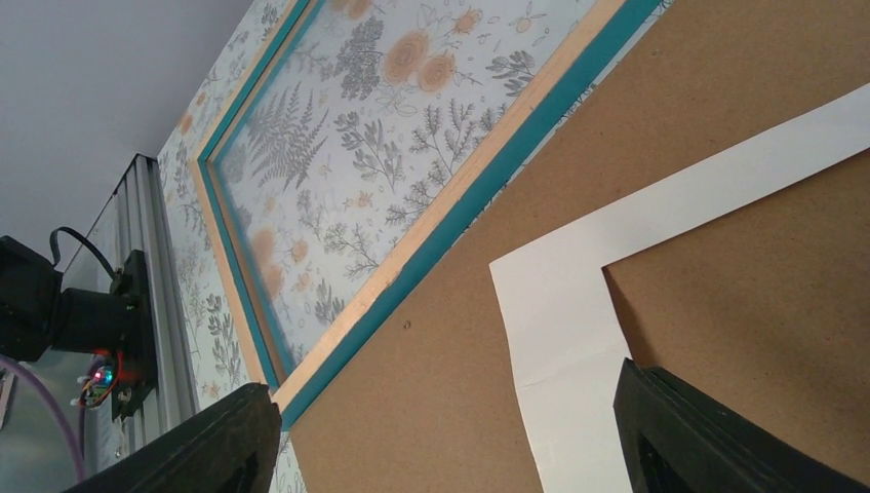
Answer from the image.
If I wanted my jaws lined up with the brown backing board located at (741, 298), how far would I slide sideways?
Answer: right: 4.1 in
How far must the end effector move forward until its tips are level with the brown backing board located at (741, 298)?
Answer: 2.5 in
